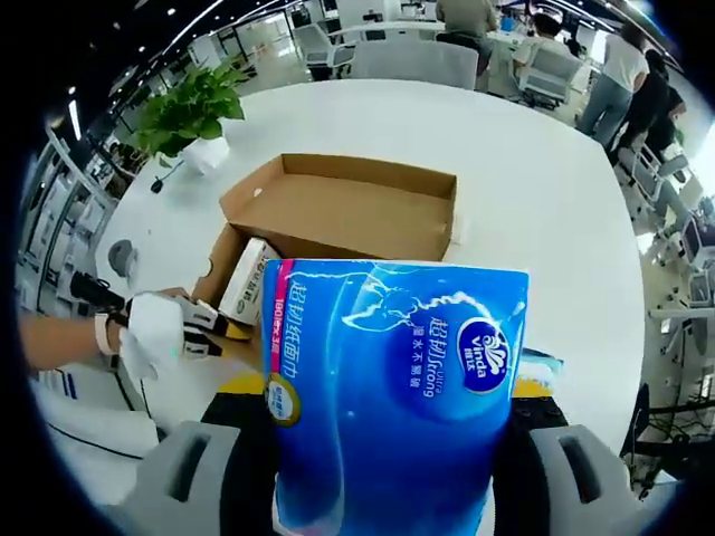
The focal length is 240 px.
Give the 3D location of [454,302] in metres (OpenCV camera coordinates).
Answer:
(0.023, 0.008, 0.064)

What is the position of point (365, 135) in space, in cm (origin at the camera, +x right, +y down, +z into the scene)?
(-1.5, -31.1, 47.3)

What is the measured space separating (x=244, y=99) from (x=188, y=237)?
87.6 cm

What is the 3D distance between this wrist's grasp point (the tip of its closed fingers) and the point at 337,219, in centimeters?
20.5

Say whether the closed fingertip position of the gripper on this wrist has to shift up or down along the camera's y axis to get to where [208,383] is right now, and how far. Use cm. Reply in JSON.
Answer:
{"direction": "down", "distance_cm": 13.3}

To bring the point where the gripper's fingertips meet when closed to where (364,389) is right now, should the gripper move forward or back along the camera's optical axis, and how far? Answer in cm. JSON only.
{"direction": "back", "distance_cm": 6.5}

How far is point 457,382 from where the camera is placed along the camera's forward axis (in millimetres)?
61

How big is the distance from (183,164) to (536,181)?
3.673 ft

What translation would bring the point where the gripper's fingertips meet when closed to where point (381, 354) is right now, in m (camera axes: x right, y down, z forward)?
(-0.009, -0.032, -0.064)

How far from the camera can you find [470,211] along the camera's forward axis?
13.97 inches

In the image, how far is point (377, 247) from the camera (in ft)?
0.83

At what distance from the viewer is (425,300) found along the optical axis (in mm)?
65

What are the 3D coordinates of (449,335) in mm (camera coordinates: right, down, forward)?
(22, 18, 62)

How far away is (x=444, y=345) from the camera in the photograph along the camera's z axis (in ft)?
0.20

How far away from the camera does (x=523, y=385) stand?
0.08 m

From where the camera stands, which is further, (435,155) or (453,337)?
(435,155)

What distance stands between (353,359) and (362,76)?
1.01m

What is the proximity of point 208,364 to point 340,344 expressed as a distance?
0.39m

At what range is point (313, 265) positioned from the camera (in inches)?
2.76

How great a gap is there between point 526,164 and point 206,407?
30.52 inches

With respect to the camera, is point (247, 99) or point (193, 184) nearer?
point (193, 184)

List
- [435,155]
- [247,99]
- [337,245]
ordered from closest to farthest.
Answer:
[337,245] → [435,155] → [247,99]

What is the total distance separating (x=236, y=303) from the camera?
27.2 cm

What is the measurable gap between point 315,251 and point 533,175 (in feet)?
1.47

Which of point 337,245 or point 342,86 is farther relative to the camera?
point 342,86

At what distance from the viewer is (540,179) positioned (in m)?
0.37

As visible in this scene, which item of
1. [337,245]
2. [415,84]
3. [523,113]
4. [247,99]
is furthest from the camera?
[247,99]
